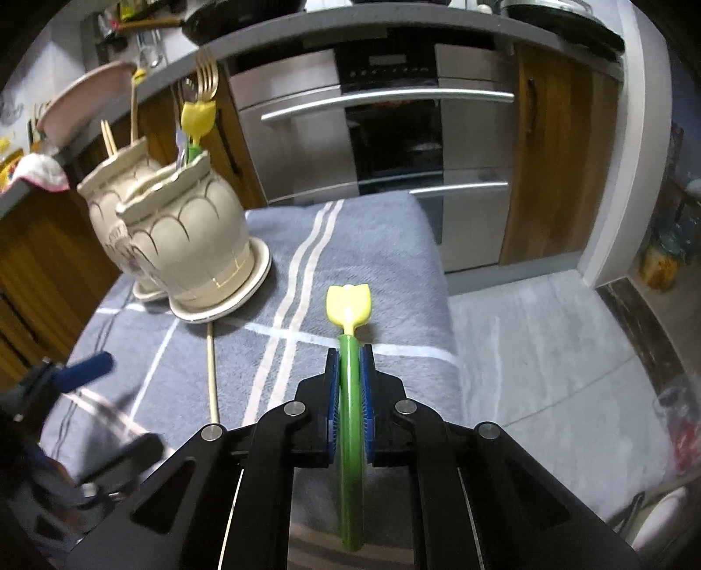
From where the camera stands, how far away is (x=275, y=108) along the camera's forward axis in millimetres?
408

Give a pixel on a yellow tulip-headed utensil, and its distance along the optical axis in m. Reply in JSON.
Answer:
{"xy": [197, 118], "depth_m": 0.129}

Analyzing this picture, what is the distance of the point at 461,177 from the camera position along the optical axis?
1.774ft

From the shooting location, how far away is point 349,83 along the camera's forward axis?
1.282ft

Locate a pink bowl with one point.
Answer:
(88, 96)

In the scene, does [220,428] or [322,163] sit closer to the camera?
[220,428]

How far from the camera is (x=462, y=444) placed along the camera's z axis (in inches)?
2.67

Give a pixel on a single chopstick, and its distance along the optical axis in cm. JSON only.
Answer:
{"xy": [212, 368], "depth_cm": 16.9}

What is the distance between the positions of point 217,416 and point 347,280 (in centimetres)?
13.5

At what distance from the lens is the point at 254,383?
15.7 cm

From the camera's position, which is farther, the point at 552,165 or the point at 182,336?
the point at 552,165

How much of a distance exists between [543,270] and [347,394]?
96.7cm

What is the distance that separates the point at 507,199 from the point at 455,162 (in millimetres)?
191

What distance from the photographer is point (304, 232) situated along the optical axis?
0.265 metres

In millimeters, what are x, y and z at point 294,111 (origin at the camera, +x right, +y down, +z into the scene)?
(-98, -308, 387)

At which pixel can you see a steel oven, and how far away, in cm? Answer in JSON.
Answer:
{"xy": [394, 131], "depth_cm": 46.3}

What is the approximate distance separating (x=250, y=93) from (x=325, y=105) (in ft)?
0.493

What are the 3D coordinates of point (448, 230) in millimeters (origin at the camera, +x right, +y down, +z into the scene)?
(247, -149, 644)

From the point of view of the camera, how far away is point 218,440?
6.2 cm

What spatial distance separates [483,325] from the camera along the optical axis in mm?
723

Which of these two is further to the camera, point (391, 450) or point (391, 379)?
point (391, 379)

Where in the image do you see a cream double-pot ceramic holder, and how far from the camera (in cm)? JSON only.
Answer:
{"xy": [175, 236], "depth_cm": 13.7}
